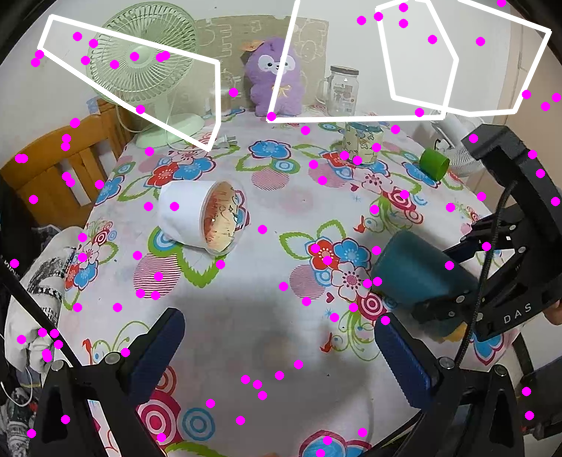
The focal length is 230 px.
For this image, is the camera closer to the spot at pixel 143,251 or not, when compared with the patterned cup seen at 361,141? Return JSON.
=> {"estimate": true}
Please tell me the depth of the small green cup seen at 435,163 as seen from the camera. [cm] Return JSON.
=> {"estimate_cm": 34.1}
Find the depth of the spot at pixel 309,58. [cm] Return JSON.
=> {"estimate_cm": 51.9}
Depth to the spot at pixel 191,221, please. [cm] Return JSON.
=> {"estimate_cm": 19.1}
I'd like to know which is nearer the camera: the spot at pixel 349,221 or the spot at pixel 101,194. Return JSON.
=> {"estimate": "spot at pixel 349,221"}
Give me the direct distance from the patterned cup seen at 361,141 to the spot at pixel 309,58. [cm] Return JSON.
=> {"estimate_cm": 39.6}
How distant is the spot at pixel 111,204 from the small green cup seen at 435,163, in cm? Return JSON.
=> {"estimate_cm": 56.5}
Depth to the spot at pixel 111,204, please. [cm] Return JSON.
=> {"estimate_cm": 29.5}
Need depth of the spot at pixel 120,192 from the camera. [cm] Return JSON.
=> {"estimate_cm": 31.7}
